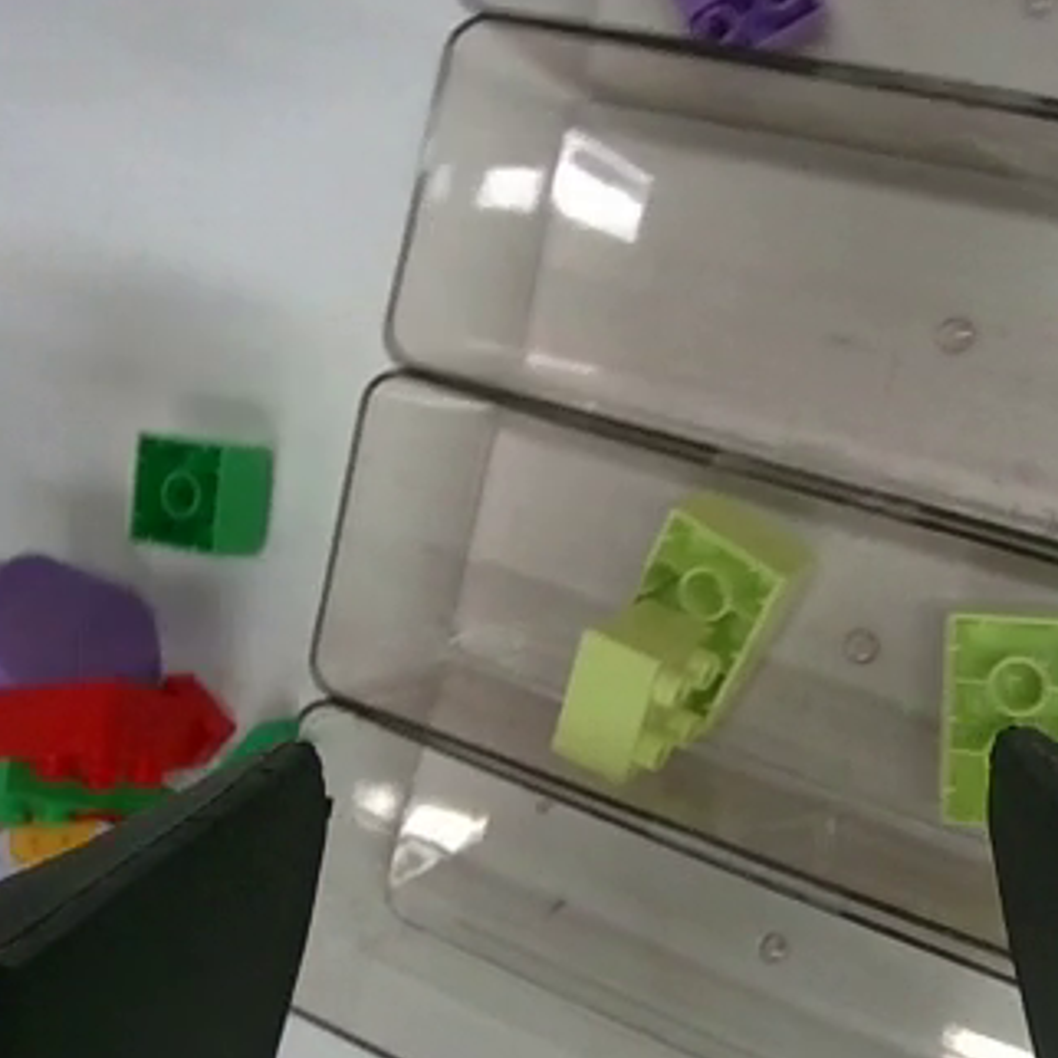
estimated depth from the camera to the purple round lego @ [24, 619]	35.2 cm
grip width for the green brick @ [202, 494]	3.7 cm
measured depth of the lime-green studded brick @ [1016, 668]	28.9 cm
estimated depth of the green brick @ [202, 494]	36.1 cm
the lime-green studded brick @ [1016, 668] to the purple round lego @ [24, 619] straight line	26.2 cm
